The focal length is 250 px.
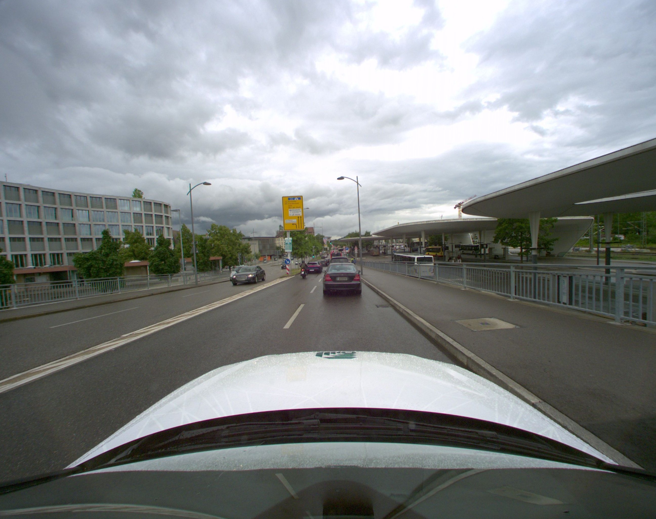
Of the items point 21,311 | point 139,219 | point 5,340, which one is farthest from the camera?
point 139,219

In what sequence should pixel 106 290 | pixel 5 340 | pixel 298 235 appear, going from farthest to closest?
pixel 298 235, pixel 106 290, pixel 5 340

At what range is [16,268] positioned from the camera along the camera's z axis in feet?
36.3

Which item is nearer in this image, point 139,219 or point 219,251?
point 219,251

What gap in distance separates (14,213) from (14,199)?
2.89m

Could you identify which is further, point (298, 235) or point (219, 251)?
point (219, 251)

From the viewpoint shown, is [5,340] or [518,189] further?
[518,189]

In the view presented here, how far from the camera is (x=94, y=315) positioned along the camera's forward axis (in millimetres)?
8390

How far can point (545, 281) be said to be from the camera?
5.70 m

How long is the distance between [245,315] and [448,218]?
108 ft

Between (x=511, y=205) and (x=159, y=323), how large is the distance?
19720 millimetres

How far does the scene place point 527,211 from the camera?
19.0 metres

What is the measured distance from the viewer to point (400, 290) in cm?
997

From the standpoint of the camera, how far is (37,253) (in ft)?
182

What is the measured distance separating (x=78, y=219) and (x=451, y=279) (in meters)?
88.3

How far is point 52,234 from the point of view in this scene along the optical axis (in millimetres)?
58359

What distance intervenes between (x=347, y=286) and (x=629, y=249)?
9071 cm

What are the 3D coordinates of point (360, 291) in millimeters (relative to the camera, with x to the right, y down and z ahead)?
(1197, 1442, 10668)

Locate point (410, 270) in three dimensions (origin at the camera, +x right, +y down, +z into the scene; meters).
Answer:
(5.05, 0.76, 15.82)

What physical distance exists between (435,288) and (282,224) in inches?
793

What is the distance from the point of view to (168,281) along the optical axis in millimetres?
20007

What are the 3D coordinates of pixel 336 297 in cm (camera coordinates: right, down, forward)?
(14, 155, 981)

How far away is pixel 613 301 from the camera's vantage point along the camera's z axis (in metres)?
4.28
